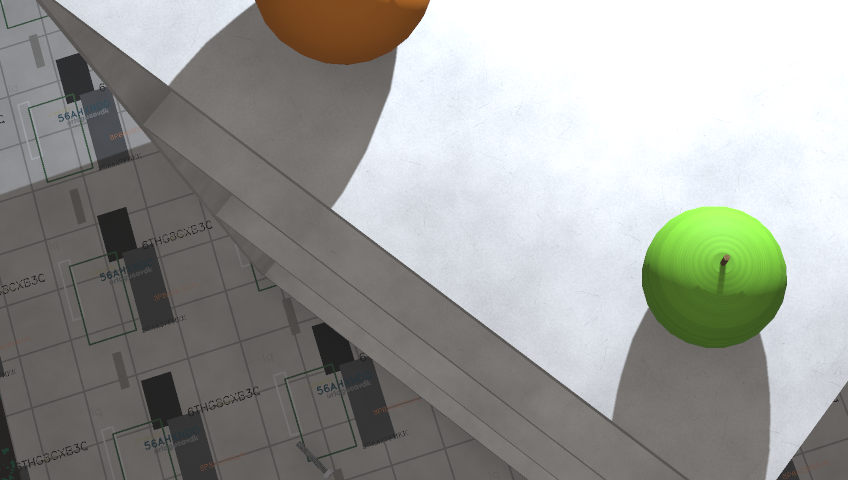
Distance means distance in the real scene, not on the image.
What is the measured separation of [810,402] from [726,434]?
40mm

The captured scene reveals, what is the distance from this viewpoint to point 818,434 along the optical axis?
52.98 inches

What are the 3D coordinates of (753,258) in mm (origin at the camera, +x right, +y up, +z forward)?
(136, -8, 594)

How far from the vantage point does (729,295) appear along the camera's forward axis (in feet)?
1.94

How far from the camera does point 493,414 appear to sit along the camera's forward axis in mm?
1118

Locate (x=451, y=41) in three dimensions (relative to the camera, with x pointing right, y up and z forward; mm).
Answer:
(13, 94, 682)

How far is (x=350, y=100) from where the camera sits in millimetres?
678

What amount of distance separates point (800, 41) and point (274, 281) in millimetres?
806

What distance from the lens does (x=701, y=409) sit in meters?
0.64

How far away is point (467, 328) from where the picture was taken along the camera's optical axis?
2.928 feet

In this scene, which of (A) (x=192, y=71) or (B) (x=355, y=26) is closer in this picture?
(B) (x=355, y=26)

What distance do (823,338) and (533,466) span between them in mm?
728

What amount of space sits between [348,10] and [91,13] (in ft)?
0.49

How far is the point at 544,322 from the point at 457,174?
0.08 meters

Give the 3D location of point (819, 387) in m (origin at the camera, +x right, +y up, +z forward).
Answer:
(0.174, -0.065, 0.634)

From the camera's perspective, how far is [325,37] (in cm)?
62.7

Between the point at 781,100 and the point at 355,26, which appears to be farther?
the point at 781,100

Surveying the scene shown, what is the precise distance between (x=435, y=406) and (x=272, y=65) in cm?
72.4

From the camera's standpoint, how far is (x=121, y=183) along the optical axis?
144.1 centimetres

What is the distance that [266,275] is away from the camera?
140.1cm
